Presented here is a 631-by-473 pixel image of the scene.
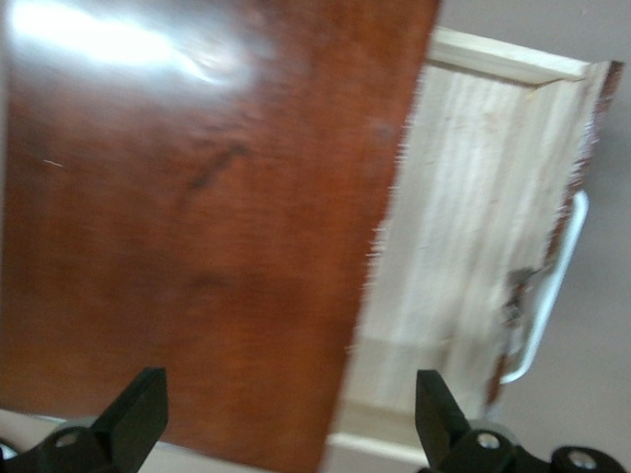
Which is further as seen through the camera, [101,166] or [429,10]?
[101,166]

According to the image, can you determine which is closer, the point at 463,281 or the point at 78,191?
the point at 78,191

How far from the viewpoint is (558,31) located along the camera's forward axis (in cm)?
42.2

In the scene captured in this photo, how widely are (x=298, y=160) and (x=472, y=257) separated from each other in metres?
0.181

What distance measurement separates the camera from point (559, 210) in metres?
0.280

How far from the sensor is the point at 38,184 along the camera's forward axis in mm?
278

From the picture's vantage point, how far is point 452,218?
349 millimetres

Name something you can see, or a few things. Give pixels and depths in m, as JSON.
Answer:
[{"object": "box", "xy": [195, 206], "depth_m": 0.273}, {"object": "drawer", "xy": [468, 239], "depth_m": 0.352}]

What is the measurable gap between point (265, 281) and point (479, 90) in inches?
8.69

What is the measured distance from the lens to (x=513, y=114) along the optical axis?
1.081ft

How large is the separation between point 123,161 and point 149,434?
18.7cm

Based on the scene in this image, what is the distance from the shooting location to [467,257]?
35.4 cm

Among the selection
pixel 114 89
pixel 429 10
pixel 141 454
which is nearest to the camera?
pixel 141 454

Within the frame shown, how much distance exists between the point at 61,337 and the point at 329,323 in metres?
0.191

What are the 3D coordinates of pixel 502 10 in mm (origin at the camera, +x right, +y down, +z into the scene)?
(189, -229, 422)

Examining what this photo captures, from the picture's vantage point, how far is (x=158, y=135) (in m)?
0.265

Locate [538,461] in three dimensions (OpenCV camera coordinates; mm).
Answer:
(55, 56, 105)

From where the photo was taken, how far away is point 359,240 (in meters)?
0.269
